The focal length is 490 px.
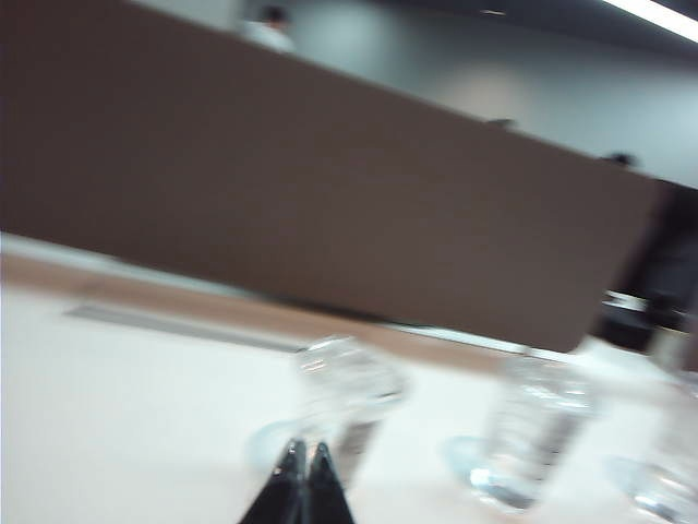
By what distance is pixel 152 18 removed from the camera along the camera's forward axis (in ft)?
1.931

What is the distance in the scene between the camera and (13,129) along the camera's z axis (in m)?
0.608

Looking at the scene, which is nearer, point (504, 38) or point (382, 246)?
point (382, 246)

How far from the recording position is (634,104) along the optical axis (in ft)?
11.275

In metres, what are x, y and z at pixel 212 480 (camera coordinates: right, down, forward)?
(-0.121, 0.180, 0.411)

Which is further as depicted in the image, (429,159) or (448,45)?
(448,45)

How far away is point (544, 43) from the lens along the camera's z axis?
11.282 feet

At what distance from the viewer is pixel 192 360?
22.51 inches

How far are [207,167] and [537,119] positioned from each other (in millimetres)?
3382

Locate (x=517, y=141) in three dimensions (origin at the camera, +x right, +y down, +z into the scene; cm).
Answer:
(22.8, -17.4, 71.0)

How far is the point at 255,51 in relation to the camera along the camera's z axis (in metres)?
0.617

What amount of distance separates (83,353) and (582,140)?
145.30 inches

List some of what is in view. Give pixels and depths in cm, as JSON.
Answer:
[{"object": "coffee cup", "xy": [532, 428], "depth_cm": 44.2}, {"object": "short labelled cup", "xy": [346, 397], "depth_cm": 38.7}]

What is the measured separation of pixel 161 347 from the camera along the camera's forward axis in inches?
22.76

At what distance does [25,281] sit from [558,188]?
0.748 m

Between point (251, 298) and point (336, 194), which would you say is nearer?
point (336, 194)

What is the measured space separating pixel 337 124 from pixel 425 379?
37.4 cm

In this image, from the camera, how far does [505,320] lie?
827 mm
